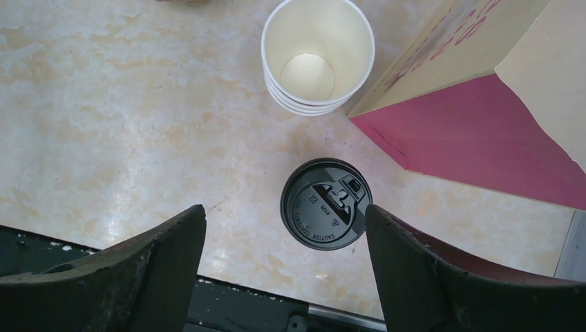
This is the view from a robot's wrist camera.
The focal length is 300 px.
The cup @ (318, 36) is positioned to the gripper's right.
Ignoring sideways offset, the lid is ahead of the fingertips along the gripper's axis by 80 mm.
In the gripper's forward direction, the gap from the tips to the cup @ (318, 36) measures 208 mm.
